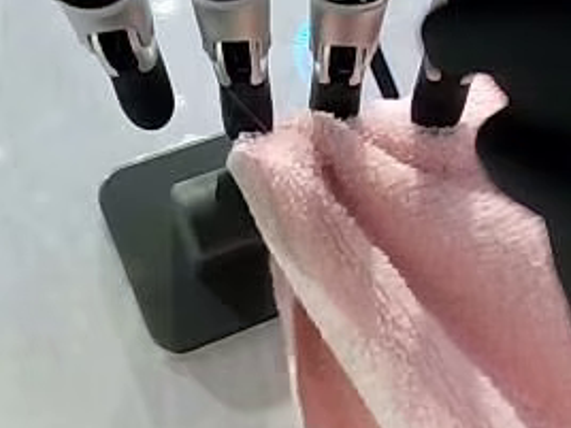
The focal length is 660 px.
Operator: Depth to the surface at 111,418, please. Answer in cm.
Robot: 23.1cm.
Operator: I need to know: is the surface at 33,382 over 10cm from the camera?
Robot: yes
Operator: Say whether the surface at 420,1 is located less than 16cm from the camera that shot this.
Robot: no
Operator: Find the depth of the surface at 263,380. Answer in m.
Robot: Around 0.236m.
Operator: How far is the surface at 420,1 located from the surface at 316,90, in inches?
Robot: Straight line: 4.5in.
